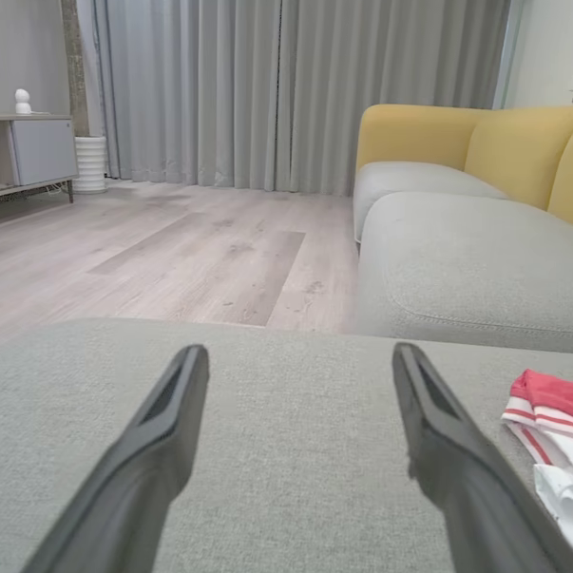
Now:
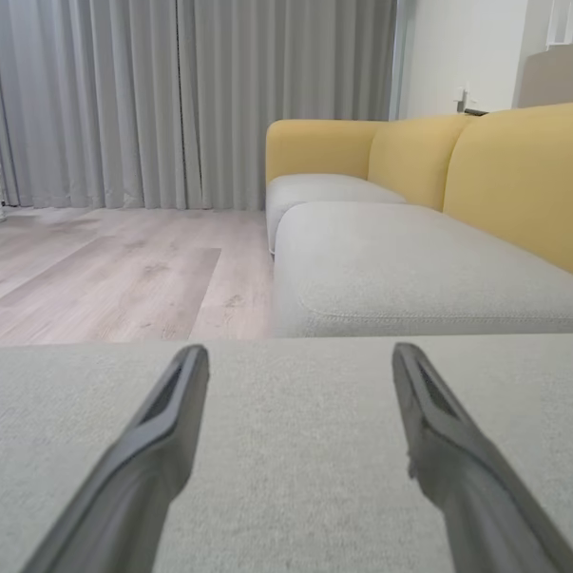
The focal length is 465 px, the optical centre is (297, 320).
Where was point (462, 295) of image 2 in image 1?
[572, 307]
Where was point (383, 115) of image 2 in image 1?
[487, 103]
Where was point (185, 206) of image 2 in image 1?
[273, 188]
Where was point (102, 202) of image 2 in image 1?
[194, 179]
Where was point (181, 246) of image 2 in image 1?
[267, 228]
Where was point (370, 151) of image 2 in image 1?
[469, 141]
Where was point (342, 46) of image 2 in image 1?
[449, 28]
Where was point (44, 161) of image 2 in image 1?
[144, 136]
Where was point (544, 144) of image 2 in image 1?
out of view
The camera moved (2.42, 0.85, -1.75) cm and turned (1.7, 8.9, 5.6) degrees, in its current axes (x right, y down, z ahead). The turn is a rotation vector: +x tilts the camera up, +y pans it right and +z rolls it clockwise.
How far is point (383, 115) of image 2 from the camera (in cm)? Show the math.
Match in image 1: (487, 103)
Lens distortion: small
Without the rotation = (487, 103) rotated by (-1.7, -8.9, -5.6) degrees = (386, 116)
Disparity in x = 386 - 383 = 3 px, too small to triangulate
Estimated depth ≈ 357.8 cm
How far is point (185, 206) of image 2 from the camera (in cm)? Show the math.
Match in image 1: (273, 188)
Lens distortion: small
Without the rotation = (273, 188) rotated by (-1.7, -8.9, -5.6) degrees = (188, 207)
Disparity in x = 188 - 185 = 3 px, too small to triangulate
Estimated depth ≈ 371.9 cm
